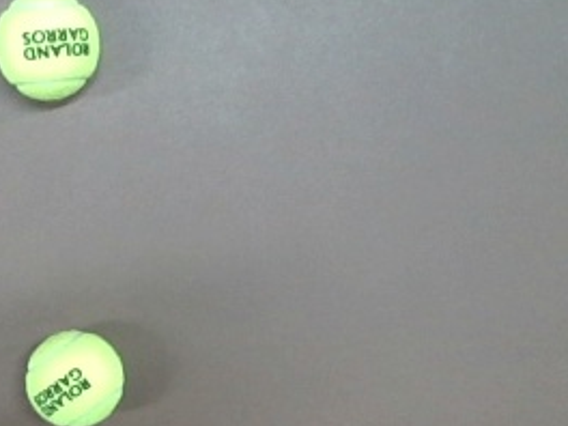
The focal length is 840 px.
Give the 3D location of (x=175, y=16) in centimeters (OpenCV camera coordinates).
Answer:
(-7.6, -13.4, 58.3)

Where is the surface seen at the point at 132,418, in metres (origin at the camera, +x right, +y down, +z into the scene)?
(-0.111, 0.151, 0.597)

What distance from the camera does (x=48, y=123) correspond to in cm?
57.2

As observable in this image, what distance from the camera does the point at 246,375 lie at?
609 mm

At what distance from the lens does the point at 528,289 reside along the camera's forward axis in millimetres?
641

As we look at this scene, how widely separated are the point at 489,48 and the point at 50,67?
30.2 centimetres

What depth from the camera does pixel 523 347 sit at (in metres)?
0.644

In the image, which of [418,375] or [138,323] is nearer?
[138,323]

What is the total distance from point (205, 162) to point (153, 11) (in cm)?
10.8

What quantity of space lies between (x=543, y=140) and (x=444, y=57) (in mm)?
93

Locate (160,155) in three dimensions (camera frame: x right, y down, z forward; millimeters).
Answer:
(-87, -40, 588)

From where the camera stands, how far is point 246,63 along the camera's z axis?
0.594 metres

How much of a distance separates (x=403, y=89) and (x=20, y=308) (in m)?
0.310

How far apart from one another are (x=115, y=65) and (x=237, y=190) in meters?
0.121

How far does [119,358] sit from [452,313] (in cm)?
24.5

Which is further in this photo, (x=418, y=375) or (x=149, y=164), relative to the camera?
(x=418, y=375)

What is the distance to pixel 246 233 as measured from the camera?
602 mm

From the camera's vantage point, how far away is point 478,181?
62.9cm

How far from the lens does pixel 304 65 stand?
60.1 cm

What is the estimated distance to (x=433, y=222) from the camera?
0.625 meters
